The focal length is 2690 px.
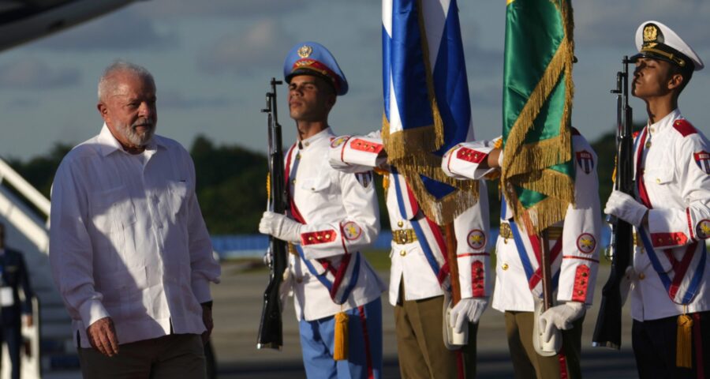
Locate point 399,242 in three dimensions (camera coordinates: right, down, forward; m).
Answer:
(0.22, 0.26, 13.29)

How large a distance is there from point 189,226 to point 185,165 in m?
0.27

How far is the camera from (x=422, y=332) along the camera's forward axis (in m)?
12.9

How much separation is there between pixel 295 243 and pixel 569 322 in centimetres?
313

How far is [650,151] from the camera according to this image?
1284cm

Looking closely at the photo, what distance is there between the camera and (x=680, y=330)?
40.9 feet

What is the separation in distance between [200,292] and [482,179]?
180 centimetres

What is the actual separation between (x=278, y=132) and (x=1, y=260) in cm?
964

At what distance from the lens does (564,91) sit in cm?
1172

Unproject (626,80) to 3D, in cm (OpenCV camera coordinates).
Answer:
(131, -53, 1296)

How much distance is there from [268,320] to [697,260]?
2645mm

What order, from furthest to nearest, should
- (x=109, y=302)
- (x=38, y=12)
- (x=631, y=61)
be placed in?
(x=38, y=12) > (x=631, y=61) > (x=109, y=302)

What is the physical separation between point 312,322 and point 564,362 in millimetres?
2692

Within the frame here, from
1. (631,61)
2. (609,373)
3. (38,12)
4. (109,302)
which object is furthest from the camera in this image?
(38,12)

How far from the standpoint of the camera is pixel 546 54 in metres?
11.8

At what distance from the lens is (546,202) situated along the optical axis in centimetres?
1170

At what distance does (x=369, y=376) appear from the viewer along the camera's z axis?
555 inches

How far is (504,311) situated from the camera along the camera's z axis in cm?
1240

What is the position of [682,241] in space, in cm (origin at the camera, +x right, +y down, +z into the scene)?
(150, 24, 1232)

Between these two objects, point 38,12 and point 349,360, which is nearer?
point 349,360

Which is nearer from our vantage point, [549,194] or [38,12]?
[549,194]

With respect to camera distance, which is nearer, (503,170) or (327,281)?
(503,170)

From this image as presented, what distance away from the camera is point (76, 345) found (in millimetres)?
10711
